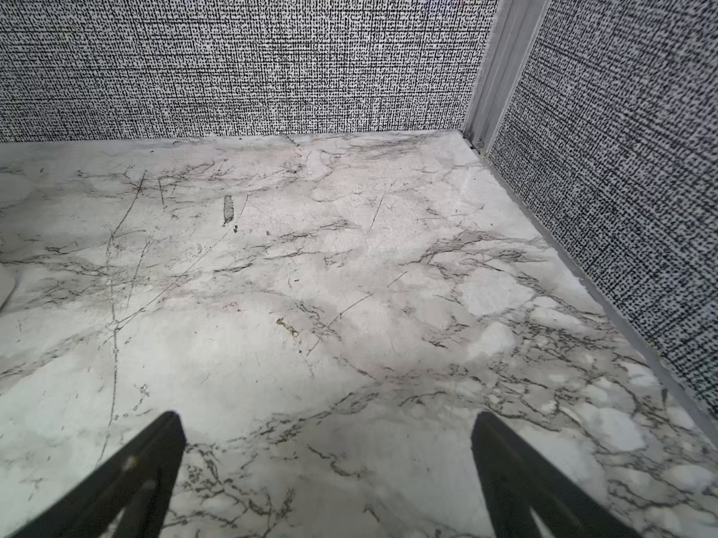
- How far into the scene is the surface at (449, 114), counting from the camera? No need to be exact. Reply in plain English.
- About 44 cm.
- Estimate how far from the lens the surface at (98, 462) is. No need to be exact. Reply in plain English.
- Roughly 14 cm from the viewpoint.
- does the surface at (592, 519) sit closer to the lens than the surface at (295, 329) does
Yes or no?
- yes
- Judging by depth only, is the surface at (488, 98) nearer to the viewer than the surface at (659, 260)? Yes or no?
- no
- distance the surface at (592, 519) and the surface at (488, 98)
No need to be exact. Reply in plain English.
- 47 cm or so.
